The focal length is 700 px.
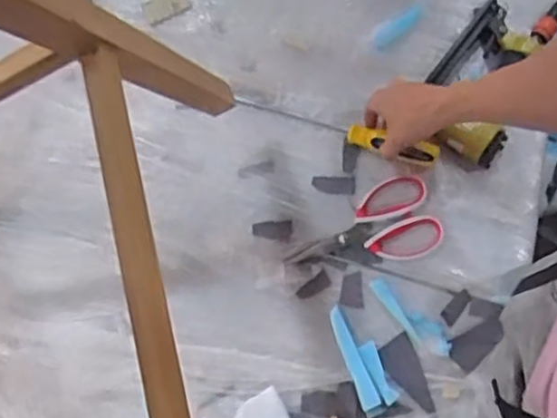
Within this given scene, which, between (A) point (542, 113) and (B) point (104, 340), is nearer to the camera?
(A) point (542, 113)

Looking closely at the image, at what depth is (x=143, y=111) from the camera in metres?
0.91

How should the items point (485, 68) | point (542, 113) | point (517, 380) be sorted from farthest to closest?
point (485, 68), point (517, 380), point (542, 113)

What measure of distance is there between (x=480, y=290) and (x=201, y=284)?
1.083 feet

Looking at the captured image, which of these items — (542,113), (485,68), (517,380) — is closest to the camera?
(542,113)

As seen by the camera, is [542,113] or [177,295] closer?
[542,113]

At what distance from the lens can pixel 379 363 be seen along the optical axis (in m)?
0.81

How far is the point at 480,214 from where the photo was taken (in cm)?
83.9

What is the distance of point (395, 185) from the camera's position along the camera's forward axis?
33.70 inches

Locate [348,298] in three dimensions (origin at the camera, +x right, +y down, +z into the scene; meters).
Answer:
(0.083, 0.106, 0.834)

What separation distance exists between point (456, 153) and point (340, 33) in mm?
220

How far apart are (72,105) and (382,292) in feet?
1.49

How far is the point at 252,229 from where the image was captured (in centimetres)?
86.4

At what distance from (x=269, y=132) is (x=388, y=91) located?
0.566 feet

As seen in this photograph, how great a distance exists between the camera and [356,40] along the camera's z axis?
2.965 ft

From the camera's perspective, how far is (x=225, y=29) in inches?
36.81

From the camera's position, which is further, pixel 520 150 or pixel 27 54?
pixel 520 150

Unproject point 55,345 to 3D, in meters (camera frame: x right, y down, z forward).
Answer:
(-0.256, 0.158, 0.847)

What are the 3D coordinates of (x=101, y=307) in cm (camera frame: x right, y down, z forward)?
(-20.6, 11.6, 85.5)

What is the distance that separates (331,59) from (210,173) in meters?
0.21

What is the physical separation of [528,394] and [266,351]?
13.10 inches

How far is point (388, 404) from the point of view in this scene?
2.602 ft

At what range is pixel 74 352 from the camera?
84.0 centimetres
